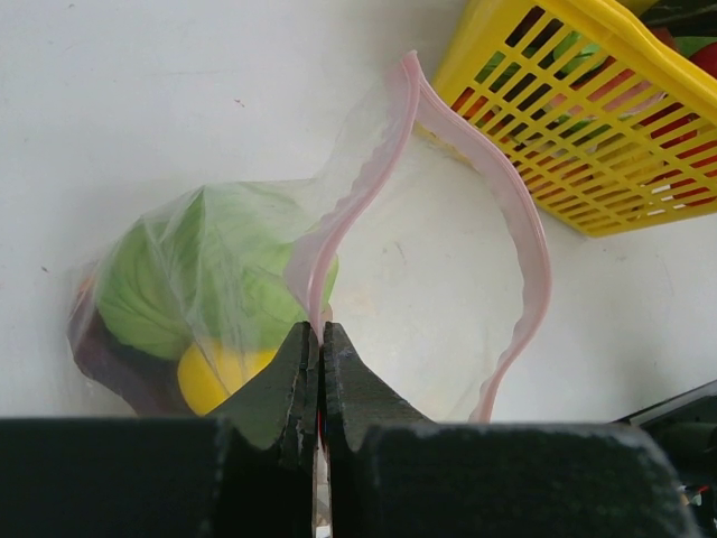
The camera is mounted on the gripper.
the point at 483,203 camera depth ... 55 centimeters
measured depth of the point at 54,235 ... 39 centimeters
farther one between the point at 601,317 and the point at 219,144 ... the point at 601,317
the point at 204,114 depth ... 46 centimeters
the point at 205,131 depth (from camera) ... 46 centimeters
